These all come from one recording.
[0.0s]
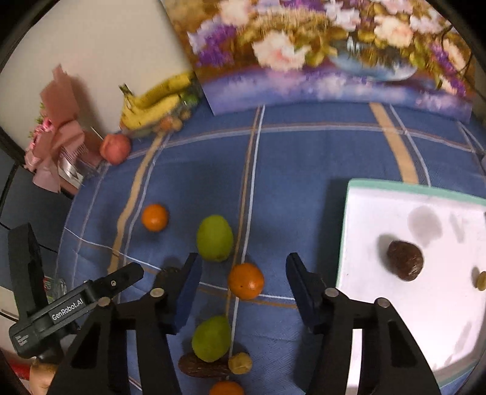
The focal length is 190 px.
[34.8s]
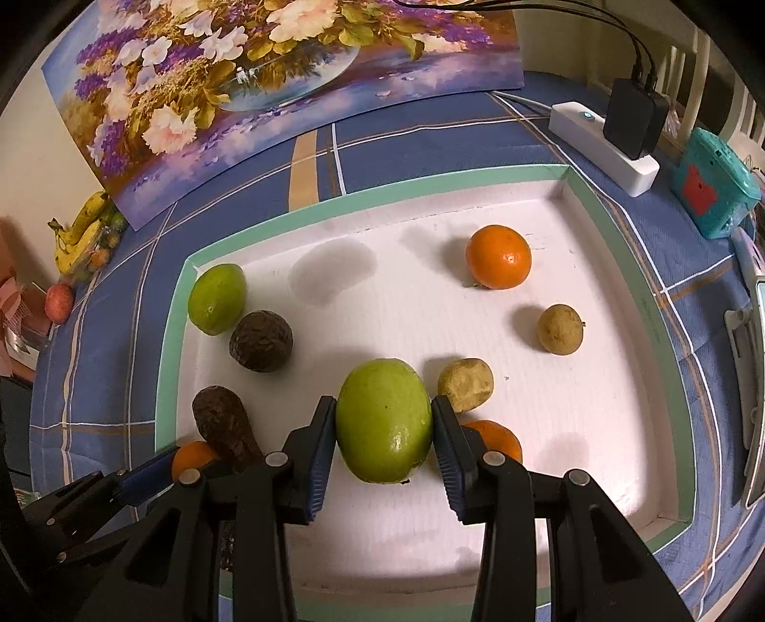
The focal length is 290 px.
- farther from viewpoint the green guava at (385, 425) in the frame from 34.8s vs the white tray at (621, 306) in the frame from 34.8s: white tray
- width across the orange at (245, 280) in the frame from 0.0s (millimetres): 35
